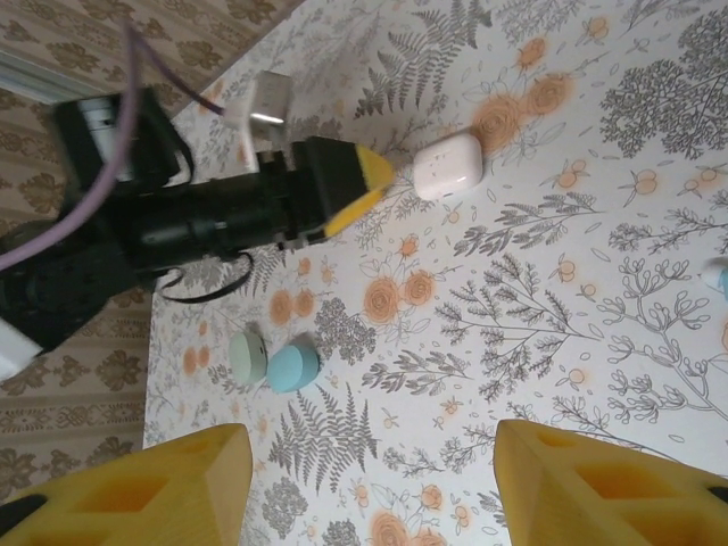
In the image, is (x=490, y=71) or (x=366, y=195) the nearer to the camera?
(x=366, y=195)

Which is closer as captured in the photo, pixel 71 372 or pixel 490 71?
pixel 490 71

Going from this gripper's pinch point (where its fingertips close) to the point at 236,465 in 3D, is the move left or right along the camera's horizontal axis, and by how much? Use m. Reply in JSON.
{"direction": "left", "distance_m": 0.026}

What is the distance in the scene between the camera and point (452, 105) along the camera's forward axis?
373 millimetres

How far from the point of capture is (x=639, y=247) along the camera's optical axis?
26.3 centimetres

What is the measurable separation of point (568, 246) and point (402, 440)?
0.198 meters

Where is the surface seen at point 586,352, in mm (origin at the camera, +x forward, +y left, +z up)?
(275, -137, -50)

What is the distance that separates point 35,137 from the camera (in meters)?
0.720

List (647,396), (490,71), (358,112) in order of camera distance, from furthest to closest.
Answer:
(358,112)
(490,71)
(647,396)

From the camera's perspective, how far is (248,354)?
0.483 metres

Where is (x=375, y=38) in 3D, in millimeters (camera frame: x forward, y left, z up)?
(450, -9, 239)

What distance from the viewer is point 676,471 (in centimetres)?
6.7

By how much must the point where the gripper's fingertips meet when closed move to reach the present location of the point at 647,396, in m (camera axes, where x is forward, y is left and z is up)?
(0.157, -0.158, -0.035)

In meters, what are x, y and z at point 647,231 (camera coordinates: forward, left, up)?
(0.262, -0.167, 0.024)

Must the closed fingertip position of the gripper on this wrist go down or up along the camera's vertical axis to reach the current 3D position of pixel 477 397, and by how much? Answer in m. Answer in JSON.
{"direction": "down", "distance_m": 0.055}

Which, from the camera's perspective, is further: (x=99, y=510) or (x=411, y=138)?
(x=411, y=138)

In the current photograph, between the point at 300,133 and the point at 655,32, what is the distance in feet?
1.161

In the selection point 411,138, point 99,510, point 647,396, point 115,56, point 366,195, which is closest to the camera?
point 99,510

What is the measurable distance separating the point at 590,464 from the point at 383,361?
319 mm

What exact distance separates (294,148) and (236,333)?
0.882 feet

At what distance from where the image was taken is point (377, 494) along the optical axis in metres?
0.370

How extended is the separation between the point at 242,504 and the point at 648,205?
27.4cm

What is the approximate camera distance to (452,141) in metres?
0.342

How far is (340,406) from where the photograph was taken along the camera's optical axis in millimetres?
413

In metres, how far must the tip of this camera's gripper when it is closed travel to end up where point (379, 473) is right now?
0.308

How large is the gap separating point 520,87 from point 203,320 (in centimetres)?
48.9

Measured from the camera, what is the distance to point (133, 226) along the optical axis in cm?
29.1
